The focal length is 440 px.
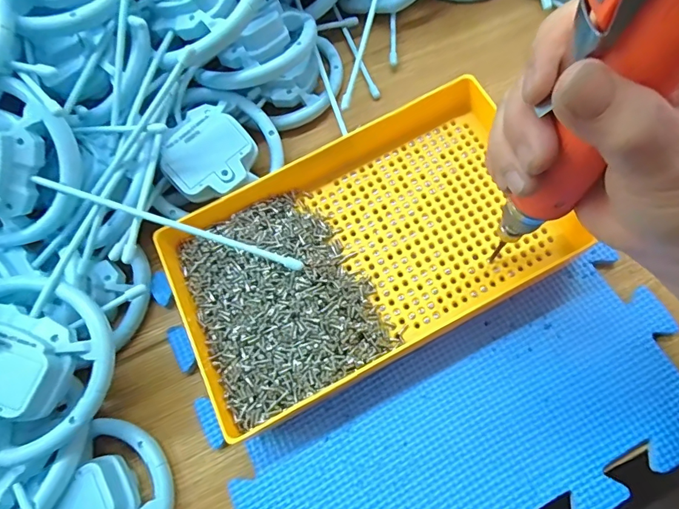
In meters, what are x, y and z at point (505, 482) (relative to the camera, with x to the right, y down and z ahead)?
(0.096, 0.131, 0.247)

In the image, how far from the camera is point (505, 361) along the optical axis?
26.9 cm

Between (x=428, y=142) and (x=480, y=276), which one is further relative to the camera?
(x=428, y=142)

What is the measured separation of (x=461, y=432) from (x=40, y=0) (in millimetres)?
377

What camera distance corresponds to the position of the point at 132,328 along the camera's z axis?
1.055 ft

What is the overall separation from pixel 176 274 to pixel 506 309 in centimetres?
21.6

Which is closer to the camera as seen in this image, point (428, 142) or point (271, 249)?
point (271, 249)

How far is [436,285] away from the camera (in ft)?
0.930

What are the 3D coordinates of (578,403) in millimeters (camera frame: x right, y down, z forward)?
(144, 90, 254)

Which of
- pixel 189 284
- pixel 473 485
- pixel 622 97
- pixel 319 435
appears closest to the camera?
pixel 622 97

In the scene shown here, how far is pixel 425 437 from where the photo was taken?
10.35 inches

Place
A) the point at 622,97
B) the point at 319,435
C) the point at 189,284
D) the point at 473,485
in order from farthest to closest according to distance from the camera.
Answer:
the point at 189,284, the point at 319,435, the point at 473,485, the point at 622,97

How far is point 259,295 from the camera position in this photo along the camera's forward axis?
28.3 centimetres

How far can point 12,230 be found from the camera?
30.6cm

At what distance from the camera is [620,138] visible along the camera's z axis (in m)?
0.126

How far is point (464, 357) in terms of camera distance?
0.276 meters

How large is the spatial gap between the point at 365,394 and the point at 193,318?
0.118 metres

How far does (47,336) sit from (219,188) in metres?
0.135

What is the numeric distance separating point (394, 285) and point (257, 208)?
0.110 metres

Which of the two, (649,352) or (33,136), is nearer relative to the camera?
(649,352)

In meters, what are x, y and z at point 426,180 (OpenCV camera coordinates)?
(0.062, -0.053, 0.311)

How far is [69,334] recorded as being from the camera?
10.73 inches

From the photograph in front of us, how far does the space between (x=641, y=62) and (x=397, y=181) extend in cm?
19.8
